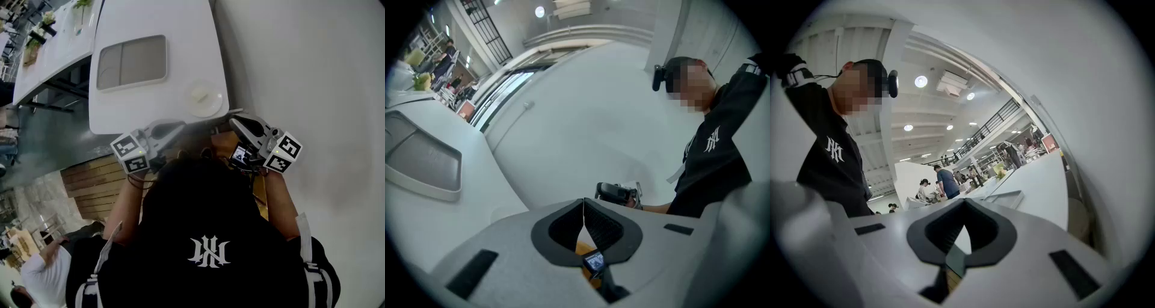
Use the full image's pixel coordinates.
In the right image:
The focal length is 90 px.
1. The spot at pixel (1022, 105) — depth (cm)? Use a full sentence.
The spot at pixel (1022, 105) sits 337.3 cm from the camera.
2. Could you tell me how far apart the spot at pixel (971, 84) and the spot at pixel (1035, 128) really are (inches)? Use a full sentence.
The spot at pixel (971, 84) and the spot at pixel (1035, 128) sit about 141.0 in from each other.
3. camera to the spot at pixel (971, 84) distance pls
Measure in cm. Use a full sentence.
Seen from the camera, the spot at pixel (971, 84) lies at a depth of 385.6 cm.
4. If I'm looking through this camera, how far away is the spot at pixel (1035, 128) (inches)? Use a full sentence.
The spot at pixel (1035, 128) sits 122.4 in from the camera.
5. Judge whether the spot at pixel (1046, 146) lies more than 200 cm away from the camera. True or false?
True.
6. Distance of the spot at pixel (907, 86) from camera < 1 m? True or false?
False.
